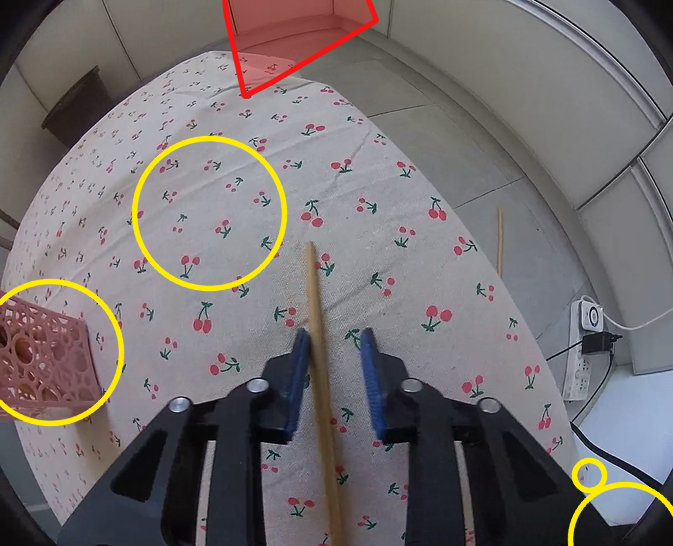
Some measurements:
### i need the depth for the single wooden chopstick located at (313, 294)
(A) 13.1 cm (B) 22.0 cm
(A)

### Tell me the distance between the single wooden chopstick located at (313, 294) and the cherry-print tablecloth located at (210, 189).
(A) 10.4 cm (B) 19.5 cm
(A)

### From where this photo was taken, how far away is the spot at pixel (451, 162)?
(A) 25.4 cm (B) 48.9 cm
(B)

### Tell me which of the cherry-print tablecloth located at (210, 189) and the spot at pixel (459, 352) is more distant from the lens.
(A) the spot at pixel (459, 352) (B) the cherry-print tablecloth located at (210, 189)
(B)

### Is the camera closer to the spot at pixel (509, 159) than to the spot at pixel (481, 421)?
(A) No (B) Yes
(A)

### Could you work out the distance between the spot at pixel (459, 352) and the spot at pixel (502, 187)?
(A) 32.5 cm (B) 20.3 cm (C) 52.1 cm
(C)

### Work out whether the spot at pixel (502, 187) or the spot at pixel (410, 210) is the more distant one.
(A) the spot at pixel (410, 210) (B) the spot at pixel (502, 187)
(B)

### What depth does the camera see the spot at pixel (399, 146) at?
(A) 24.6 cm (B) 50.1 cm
(B)

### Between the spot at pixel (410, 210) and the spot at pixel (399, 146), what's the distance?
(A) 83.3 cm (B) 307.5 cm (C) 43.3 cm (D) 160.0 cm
(C)

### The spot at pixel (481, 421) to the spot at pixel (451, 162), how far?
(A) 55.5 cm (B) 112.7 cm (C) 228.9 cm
(A)

